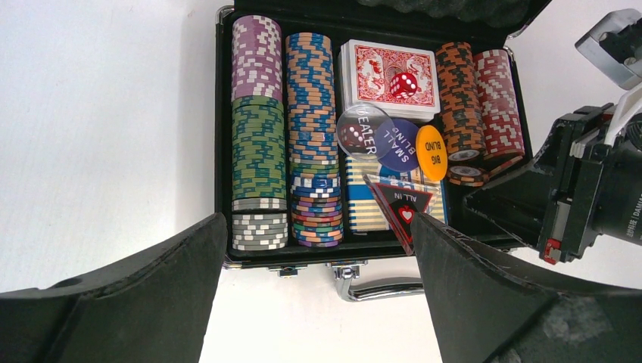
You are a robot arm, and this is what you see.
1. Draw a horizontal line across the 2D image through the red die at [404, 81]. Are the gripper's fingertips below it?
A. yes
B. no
A. yes
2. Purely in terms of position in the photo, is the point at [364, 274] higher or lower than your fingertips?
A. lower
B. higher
A. lower
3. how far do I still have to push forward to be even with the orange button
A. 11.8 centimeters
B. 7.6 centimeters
A. 11.8 centimeters
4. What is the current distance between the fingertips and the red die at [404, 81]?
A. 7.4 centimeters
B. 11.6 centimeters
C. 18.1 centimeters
C. 18.1 centimeters
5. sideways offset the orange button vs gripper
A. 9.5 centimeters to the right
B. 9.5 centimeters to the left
A. 9.5 centimeters to the right
